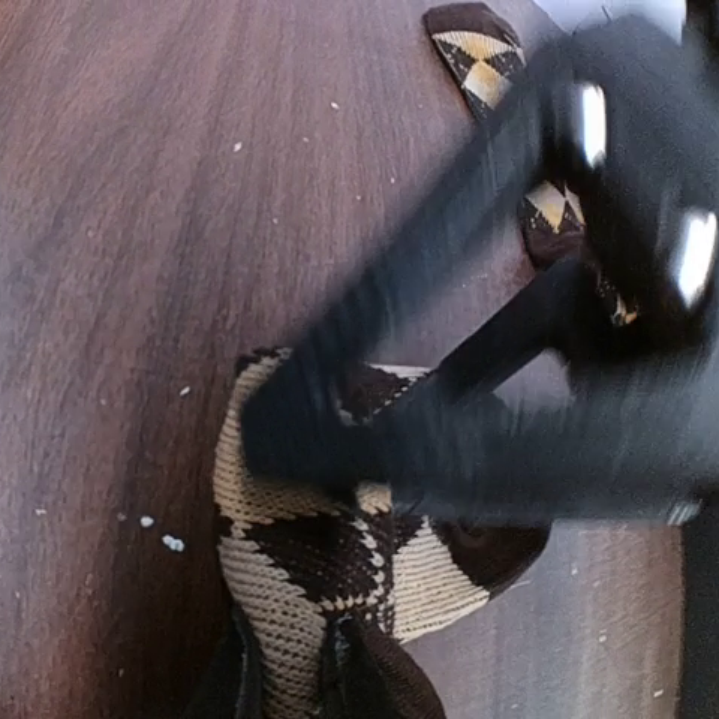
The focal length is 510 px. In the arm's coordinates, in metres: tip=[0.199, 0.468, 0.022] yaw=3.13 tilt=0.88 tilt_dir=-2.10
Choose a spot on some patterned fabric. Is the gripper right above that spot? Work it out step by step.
Patterned fabric: at (309, 560)
Where the gripper would land: (292, 627)
Error right in the picture ≈ -0.006 m, after correcting for the viewing angle (in raw pixels, the point is right of the landing spot)
Error up in the picture ≈ 0.016 m
Picture right, in the arm's axes = (cos(yaw), sin(yaw)) = (cos(3.13), sin(3.13)) = (-1.000, 0.012)
Picture up, in the arm's axes = (-sin(yaw), cos(yaw)) = (-0.012, -1.000)
Move = error right × picture right + error up × picture up = -0.006 × (-1.000, 0.012) + 0.016 × (-0.012, -1.000) = (0.006, -0.016) m
Goal = tip + move = (0.199, 0.468) + (0.006, -0.016) = (0.205, 0.452) m
Distance to move = √(0.006² + (-0.016)²) = 0.017 m
Lined up (within 0.02 m)? 0.017 < 0.02, so yes
